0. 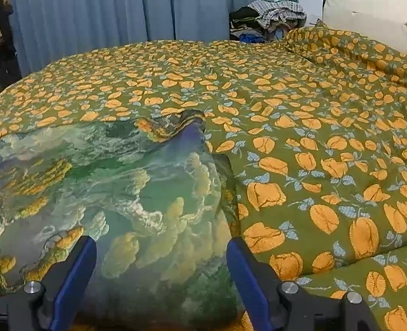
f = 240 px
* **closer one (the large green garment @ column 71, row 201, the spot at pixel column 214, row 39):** The large green garment @ column 71, row 201.
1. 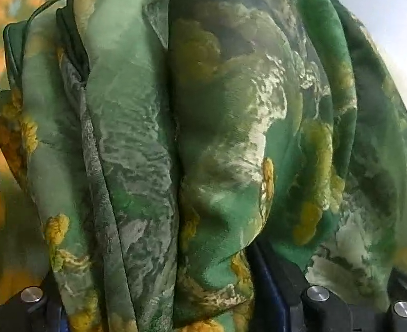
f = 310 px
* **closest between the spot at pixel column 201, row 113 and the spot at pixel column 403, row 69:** The spot at pixel column 201, row 113.
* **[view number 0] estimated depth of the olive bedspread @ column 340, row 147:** 38.4 cm.
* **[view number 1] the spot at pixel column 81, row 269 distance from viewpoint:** 7.1 cm.
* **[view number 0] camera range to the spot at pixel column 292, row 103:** 56.6 cm.
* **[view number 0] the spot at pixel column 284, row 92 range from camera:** 64.7 cm.
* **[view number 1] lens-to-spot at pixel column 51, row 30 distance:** 8.6 cm.
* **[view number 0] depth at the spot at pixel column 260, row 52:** 122.0 cm.
